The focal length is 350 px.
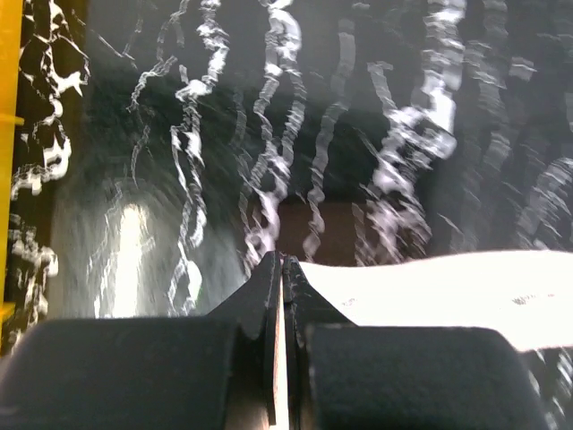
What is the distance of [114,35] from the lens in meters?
0.234

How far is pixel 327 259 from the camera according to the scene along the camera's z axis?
11.29 inches

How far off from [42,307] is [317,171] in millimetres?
226

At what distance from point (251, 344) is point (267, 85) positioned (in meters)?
0.244

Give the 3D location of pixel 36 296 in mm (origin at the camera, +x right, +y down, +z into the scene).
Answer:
(-180, 56, 247)

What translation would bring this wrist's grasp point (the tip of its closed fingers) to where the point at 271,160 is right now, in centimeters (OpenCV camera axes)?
(-1.0, -6.3, 11.8)

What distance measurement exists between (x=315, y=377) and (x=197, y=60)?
0.846 feet

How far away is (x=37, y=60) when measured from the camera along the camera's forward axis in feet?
0.745

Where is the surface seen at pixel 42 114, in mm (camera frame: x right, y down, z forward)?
(-165, -70, 232)

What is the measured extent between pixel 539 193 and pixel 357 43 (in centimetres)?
21.8

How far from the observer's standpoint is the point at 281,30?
0.255 m

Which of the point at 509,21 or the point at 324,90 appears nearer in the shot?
the point at 324,90

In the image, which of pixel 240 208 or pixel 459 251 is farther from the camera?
pixel 459 251

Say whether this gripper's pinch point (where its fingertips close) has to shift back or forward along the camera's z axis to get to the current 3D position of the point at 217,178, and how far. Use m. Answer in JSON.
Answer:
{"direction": "forward", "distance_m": 0.111}

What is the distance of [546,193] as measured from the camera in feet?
1.054

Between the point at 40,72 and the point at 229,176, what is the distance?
141 mm

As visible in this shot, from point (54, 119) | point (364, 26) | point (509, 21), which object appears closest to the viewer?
point (54, 119)

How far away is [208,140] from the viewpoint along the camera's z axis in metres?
0.256

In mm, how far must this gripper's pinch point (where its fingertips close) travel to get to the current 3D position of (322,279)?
143

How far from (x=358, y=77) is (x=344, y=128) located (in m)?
0.041

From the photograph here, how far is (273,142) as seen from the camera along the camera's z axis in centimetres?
26.5

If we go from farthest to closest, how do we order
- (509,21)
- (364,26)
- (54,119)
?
(509,21)
(364,26)
(54,119)

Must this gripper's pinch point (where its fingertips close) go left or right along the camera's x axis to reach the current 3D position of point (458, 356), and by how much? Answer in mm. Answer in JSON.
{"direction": "right", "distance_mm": 18}

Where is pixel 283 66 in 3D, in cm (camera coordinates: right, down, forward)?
(-0.3, -11.3, 25.9)

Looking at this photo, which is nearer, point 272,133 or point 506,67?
point 272,133

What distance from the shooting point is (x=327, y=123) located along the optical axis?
0.271m

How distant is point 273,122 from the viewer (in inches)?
10.36
